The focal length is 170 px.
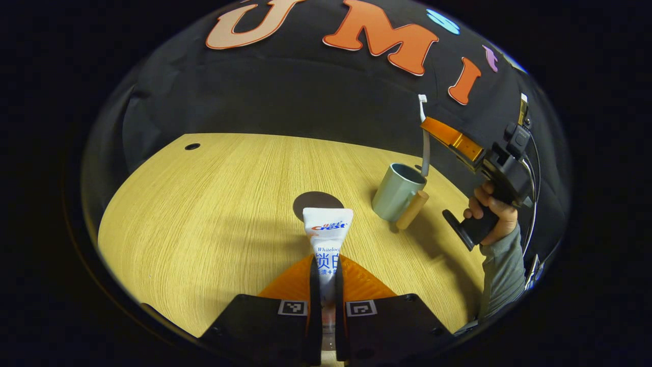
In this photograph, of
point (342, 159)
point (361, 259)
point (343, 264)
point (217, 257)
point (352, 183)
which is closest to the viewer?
point (343, 264)

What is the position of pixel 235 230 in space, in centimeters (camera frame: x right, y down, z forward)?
(-14.4, 8.1, 21.6)

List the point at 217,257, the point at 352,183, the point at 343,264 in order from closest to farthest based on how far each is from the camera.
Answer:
the point at 343,264 < the point at 217,257 < the point at 352,183

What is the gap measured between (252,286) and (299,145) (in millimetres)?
520

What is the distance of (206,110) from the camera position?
0.47 metres

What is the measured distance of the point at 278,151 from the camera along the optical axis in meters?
0.49

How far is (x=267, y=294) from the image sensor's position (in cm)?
7.2

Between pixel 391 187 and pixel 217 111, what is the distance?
2.294 ft

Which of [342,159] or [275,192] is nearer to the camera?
[275,192]

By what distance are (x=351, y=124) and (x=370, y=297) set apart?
665mm

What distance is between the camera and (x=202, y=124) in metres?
0.51

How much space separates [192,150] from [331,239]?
55.4 centimetres

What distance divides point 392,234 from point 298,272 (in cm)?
23.0

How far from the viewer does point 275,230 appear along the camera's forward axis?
0.781ft

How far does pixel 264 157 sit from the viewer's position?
1.416 feet

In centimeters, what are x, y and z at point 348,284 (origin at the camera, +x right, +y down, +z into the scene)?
(1.5, 7.7, 9.0)

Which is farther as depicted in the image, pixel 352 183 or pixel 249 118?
pixel 249 118

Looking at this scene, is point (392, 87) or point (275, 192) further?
point (392, 87)

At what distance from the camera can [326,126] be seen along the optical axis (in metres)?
0.62

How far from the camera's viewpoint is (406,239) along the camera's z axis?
273mm

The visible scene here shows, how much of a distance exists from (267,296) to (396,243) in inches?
10.10

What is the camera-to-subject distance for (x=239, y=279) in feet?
0.50

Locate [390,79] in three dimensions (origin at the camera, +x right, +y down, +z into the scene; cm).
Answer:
(24.9, -46.5, 46.2)
